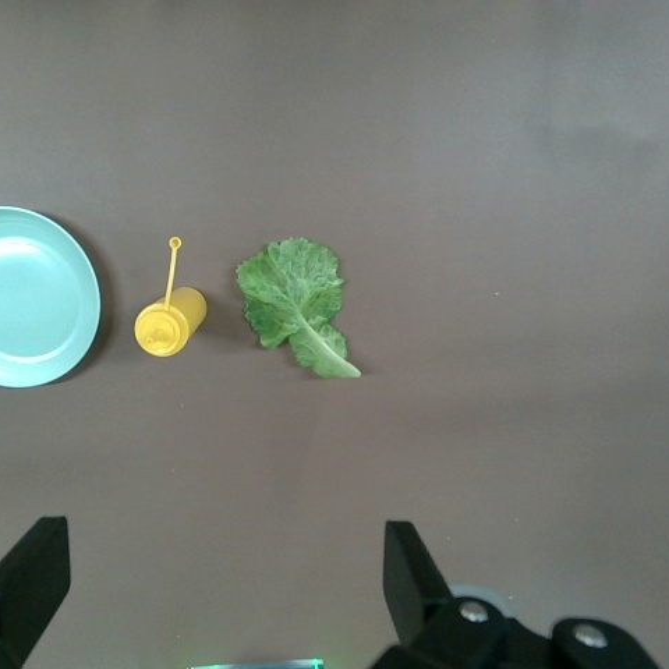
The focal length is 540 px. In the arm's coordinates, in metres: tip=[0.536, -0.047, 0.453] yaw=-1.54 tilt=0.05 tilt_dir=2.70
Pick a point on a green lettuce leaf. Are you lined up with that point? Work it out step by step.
Green lettuce leaf: pixel (289, 282)
Where the gripper would land: (262, 326)
Gap right in the image ≈ 0.030 m
Gap up in the image ≈ 0.049 m
Image right, in the arm's axes = (cos(yaw), sin(yaw)) = (cos(-1.54), sin(-1.54)) = (0.031, -1.000)
Image up, in the arm's axes = (-sin(yaw), cos(yaw)) = (1.000, 0.031)
Move = gap right * image right + gap up * image up = 0.030 * (0.031, -1.000) + 0.049 * (1.000, 0.031) = (0.050, -0.028) m
New position = tip + move = (0.536, -0.047) + (0.050, -0.028) = (0.586, -0.075) m
Length of the move = sqrt(0.050^2 + (-0.028)^2) = 0.057 m
Lined up (within 0.02 m)? 0.057 >= 0.02, so no
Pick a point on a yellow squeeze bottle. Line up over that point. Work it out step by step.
Yellow squeeze bottle: pixel (169, 321)
Where the gripper would land: (262, 326)
Gap right in the image ≈ -0.076 m
Gap up in the image ≈ 0.024 m
Image right, in the arm's axes = (cos(yaw), sin(yaw)) = (cos(-1.54), sin(-1.54)) = (0.031, -1.000)
Image up, in the arm's axes = (-sin(yaw), cos(yaw)) = (1.000, 0.031)
Move = gap right * image right + gap up * image up = -0.076 * (0.031, -1.000) + 0.024 * (1.000, 0.031) = (0.022, 0.077) m
New position = tip + move = (0.536, -0.047) + (0.022, 0.077) = (0.558, 0.030) m
Length of the move = sqrt(0.022^2 + 0.077^2) = 0.080 m
Lined up to begin with (within 0.02 m)? 0.080 >= 0.02, so no
